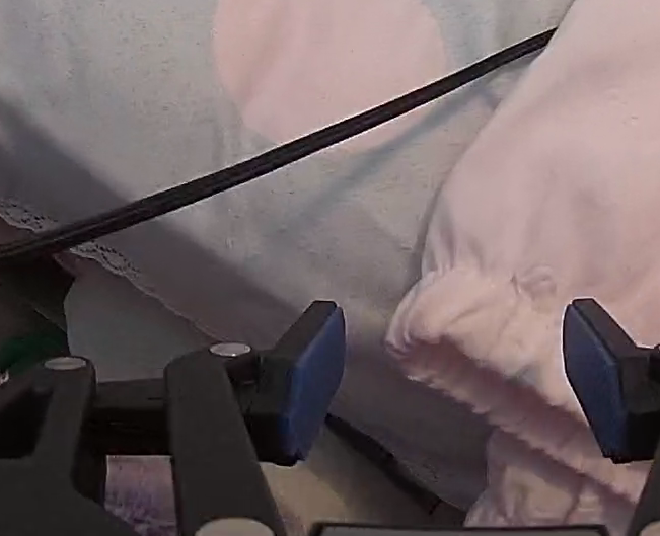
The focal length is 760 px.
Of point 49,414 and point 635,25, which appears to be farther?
point 635,25

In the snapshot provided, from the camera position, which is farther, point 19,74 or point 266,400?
point 19,74

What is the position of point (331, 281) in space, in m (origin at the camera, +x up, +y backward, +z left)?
(-0.004, -0.210, 0.000)

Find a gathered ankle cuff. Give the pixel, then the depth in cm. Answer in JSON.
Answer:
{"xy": [485, 323], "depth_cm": 18.4}

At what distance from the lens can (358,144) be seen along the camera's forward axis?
8.33 inches

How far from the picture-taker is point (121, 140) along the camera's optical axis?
0.203 m

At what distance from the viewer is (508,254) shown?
0.634 ft

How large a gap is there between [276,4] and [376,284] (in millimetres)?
88

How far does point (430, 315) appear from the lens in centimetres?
18.7

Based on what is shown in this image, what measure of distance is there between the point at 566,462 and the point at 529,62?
128 millimetres

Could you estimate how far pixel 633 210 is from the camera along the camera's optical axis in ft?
0.639

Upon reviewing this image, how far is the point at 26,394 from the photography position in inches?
3.63

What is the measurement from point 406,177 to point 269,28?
0.060m

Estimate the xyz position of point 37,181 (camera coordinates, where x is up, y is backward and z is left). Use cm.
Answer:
(2.3, -22.4, 9.2)

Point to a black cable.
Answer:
(150, 206)

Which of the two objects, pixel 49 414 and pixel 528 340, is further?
pixel 528 340

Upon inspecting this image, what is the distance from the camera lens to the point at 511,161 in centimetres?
20.1

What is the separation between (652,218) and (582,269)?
2.6 cm

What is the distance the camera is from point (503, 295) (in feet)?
0.609
